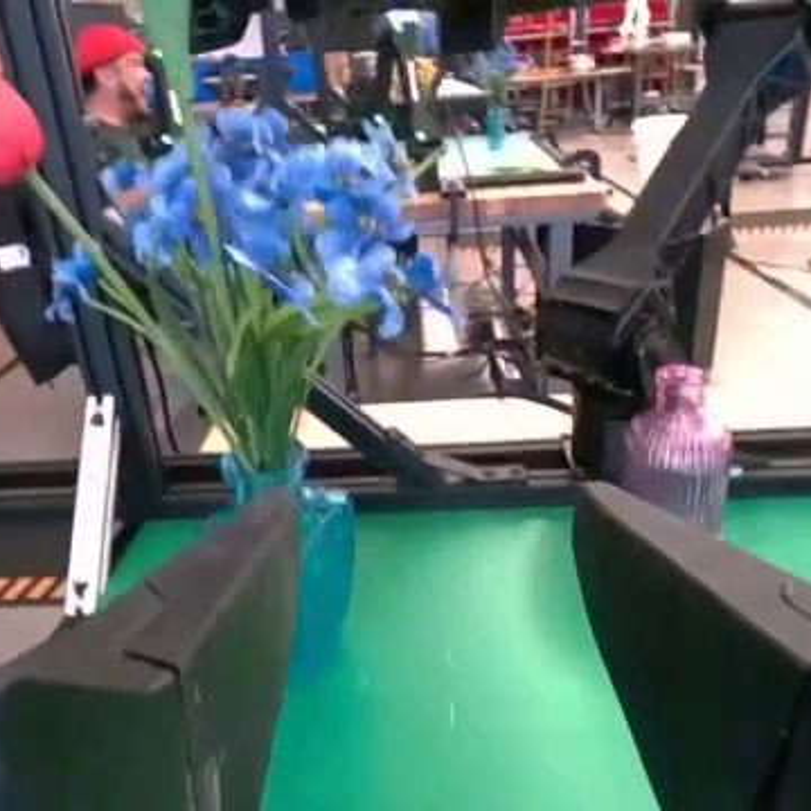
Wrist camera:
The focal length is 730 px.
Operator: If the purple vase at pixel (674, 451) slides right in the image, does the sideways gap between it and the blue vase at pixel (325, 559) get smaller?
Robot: No
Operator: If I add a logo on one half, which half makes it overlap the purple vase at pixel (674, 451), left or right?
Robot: Right
